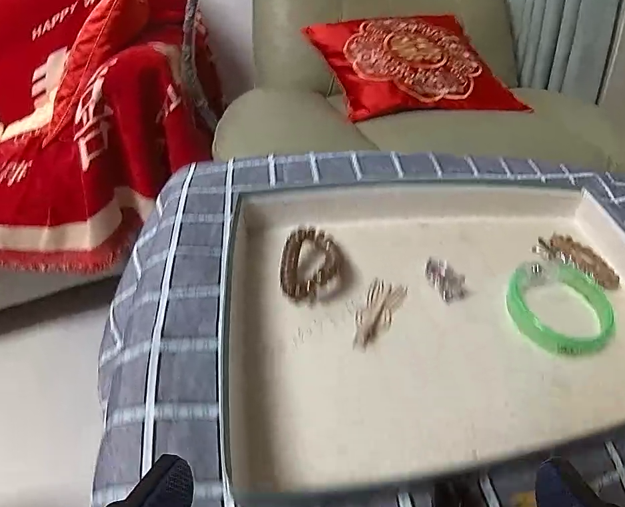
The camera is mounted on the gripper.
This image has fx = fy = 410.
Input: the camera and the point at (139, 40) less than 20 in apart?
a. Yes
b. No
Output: b.
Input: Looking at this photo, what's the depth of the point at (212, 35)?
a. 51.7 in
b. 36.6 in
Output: a.
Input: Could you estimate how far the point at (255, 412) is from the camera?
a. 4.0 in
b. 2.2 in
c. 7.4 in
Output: c.
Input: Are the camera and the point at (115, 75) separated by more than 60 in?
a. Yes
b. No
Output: b.
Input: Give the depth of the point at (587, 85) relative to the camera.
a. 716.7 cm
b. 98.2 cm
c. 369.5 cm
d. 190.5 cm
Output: b.
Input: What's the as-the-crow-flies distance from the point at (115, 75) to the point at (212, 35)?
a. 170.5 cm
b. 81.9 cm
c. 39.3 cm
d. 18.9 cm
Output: b.
